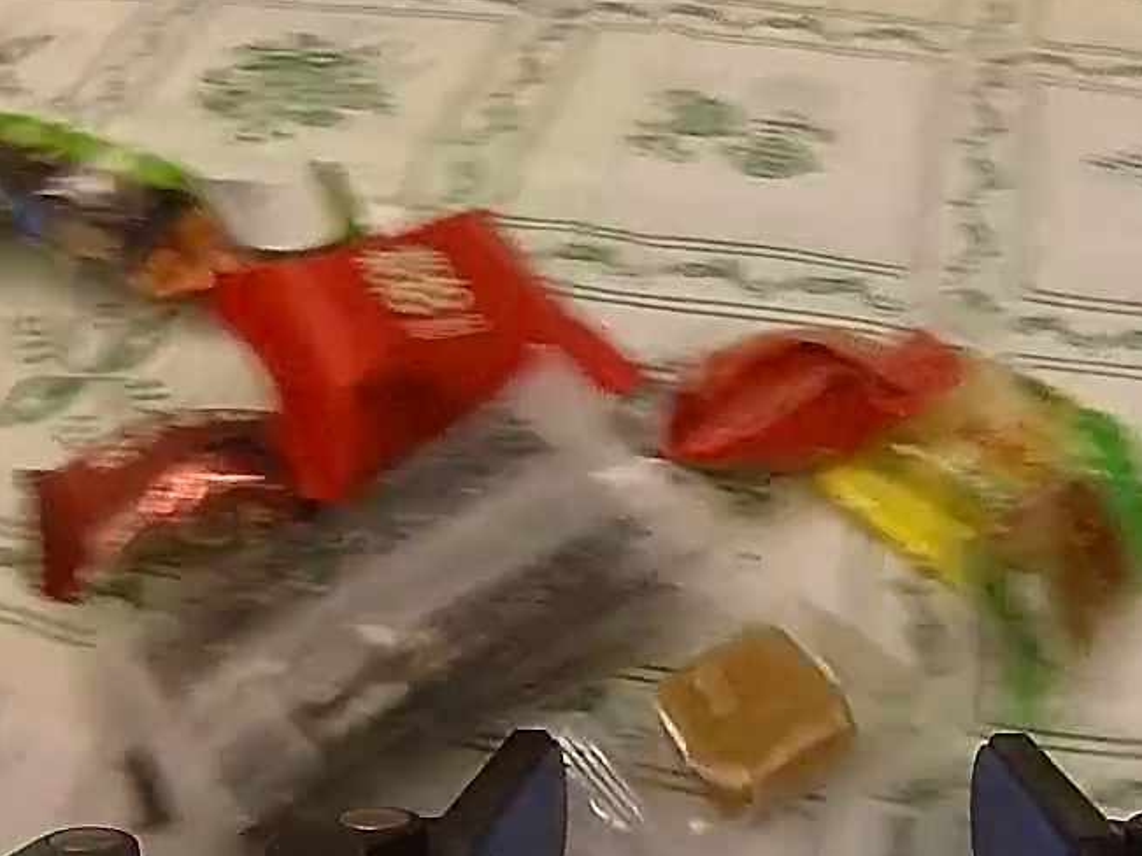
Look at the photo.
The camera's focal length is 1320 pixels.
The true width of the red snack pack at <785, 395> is 0.020 metres.
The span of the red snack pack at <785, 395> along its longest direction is 0.038 metres.
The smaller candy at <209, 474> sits 0.181 metres from the camera.
